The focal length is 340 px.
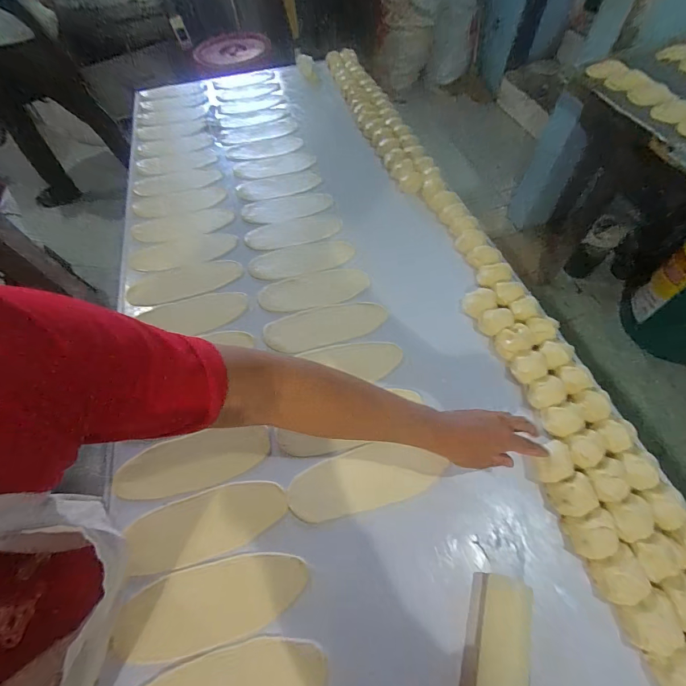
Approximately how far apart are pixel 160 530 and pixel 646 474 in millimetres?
683

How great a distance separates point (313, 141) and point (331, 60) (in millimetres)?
473

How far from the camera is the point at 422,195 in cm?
83.0

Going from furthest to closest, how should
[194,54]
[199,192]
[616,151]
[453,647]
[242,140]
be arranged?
[194,54] → [616,151] → [242,140] → [199,192] → [453,647]

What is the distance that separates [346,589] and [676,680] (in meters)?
0.37

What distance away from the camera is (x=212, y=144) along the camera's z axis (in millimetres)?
1012

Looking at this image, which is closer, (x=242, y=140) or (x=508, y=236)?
(x=242, y=140)

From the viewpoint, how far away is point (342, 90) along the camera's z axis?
111.2 centimetres

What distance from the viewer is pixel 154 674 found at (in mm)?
391

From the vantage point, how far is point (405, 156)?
0.88 meters

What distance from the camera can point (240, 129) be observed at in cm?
103.0

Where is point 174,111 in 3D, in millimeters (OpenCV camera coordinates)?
(-570, -782, 1133)

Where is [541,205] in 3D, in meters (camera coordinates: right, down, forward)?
(1.099, -0.759, 1.853)

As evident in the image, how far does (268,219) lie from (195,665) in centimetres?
79.7

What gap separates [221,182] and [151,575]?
878 mm

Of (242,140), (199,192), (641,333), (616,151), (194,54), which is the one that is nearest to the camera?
(199,192)

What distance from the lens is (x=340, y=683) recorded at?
390 mm

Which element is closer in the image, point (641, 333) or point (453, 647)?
point (453, 647)

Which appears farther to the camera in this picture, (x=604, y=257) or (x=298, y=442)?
(x=604, y=257)

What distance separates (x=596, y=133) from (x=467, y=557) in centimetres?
177.3

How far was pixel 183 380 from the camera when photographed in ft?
0.91

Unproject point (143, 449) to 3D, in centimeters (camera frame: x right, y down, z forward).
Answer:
(-31.3, 16.6, 52.5)

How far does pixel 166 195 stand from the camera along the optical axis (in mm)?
884
